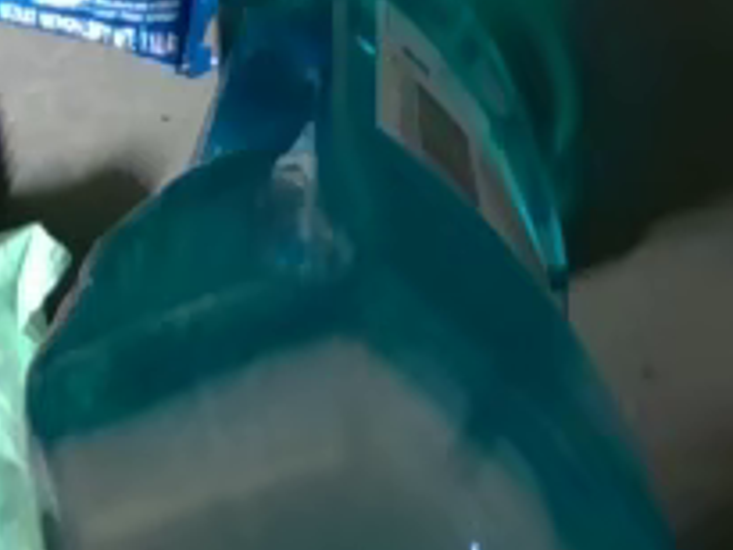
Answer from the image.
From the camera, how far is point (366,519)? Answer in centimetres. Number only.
6.6
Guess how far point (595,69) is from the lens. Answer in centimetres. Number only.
18.3
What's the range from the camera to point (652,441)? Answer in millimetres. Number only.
212
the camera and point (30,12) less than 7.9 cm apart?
Nope
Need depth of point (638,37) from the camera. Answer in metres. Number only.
0.180
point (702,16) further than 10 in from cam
Nope
